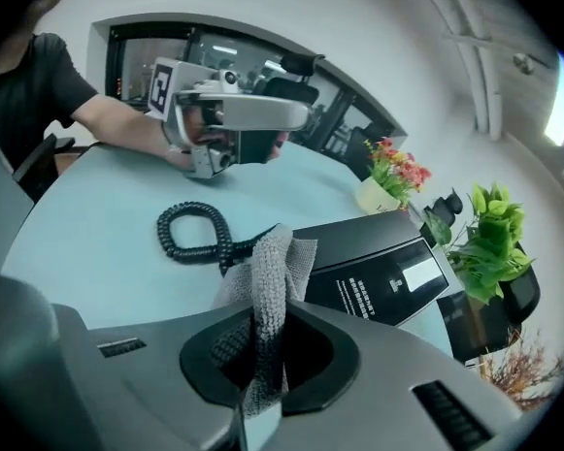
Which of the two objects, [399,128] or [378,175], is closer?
[378,175]

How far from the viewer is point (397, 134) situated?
190.8 centimetres

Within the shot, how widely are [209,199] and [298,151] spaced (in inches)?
17.55

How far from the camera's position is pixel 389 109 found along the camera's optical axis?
4.788 feet

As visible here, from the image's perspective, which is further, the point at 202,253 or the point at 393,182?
the point at 393,182

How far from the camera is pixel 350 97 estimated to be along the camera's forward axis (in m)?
1.511

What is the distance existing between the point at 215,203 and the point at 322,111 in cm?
226.5

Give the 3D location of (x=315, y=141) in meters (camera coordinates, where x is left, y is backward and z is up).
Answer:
(-0.530, -2.043, 1.296)

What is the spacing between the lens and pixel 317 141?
6.709 ft

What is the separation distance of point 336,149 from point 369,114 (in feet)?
2.546

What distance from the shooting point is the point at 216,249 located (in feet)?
0.476

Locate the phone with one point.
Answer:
[381, 266]

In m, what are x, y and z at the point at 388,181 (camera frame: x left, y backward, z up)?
(-0.302, -0.355, 0.122)

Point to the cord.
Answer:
[193, 233]

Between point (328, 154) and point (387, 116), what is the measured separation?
1.137 metres

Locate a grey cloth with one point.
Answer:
(268,287)

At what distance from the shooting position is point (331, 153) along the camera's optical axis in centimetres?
223.8

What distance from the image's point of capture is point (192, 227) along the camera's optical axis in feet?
0.530

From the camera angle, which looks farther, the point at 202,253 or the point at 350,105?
the point at 350,105

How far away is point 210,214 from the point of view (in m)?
0.171
